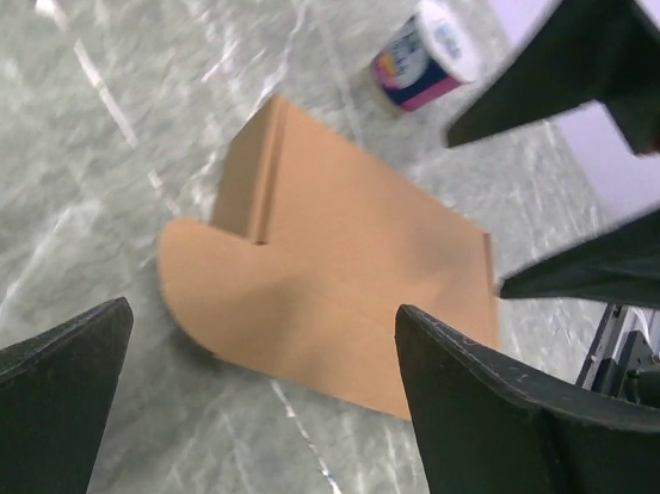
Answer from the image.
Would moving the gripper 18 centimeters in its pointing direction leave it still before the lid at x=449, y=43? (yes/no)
yes
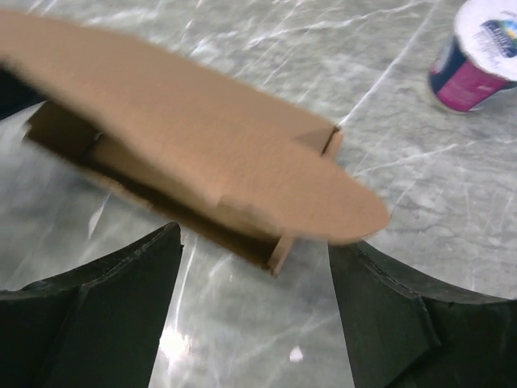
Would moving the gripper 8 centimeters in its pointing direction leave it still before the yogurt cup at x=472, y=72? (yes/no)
yes
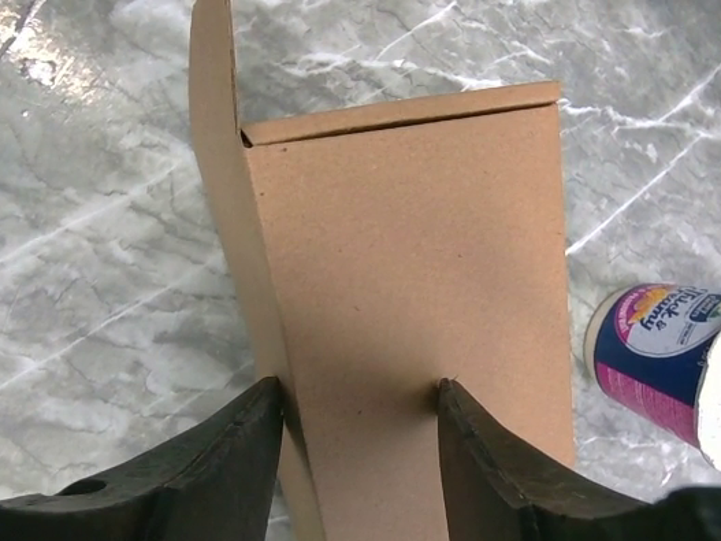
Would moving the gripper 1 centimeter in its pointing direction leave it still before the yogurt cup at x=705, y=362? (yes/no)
yes
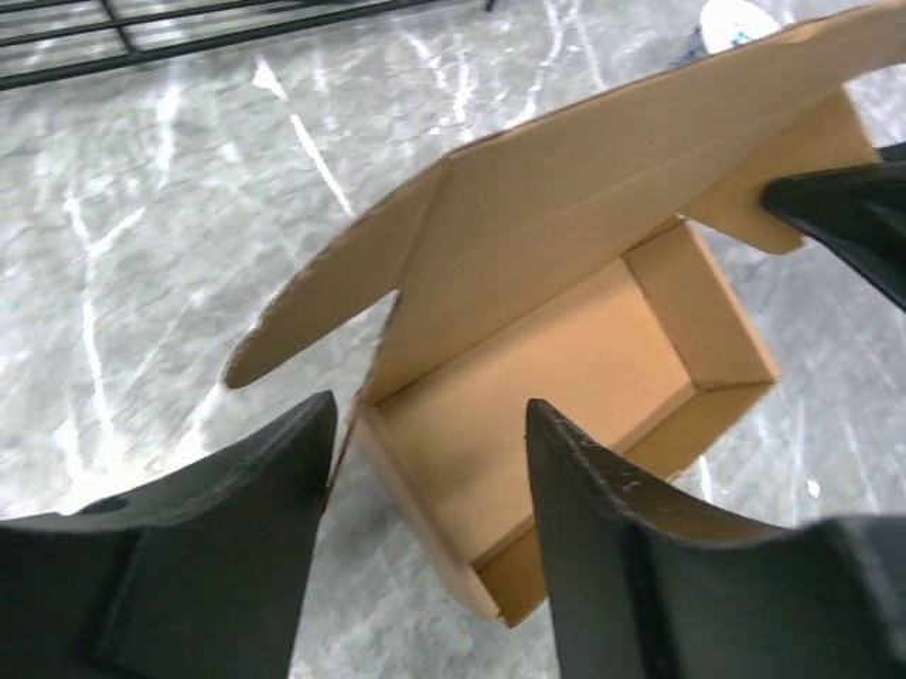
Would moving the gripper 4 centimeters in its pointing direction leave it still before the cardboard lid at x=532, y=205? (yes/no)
no
